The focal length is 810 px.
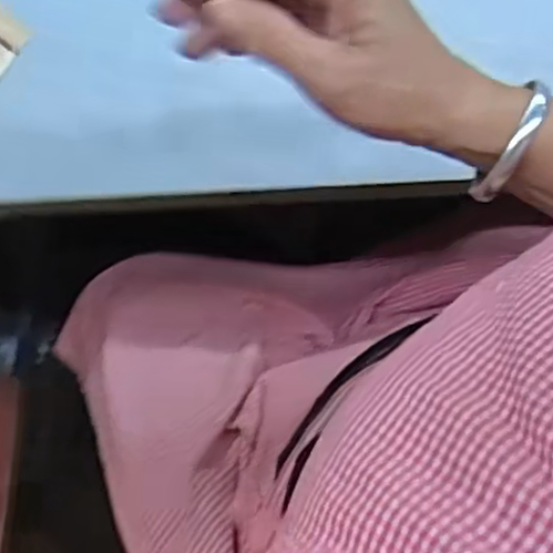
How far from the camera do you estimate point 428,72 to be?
35.2 cm

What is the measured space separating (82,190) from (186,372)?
0.461ft

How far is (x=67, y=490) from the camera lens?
107.1cm

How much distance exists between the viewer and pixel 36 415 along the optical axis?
105.9cm

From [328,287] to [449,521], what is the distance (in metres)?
0.507

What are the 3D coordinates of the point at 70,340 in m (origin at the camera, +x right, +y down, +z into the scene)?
(-0.155, 0.050, 0.648)

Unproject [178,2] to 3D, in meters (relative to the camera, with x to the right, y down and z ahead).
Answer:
(-0.042, -0.123, 0.376)

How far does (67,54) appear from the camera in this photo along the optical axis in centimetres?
58.1

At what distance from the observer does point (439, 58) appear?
0.353 m

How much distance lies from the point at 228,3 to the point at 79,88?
24.6cm

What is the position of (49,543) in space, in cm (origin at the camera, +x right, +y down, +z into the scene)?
(-27.7, 33.3, 105.0)

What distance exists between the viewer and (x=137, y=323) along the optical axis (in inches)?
23.91

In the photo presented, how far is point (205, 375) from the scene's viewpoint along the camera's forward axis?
563 mm

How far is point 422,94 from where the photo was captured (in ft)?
1.161

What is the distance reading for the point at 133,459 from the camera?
1.763 feet

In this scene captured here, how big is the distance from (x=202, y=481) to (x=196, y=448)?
4.7cm
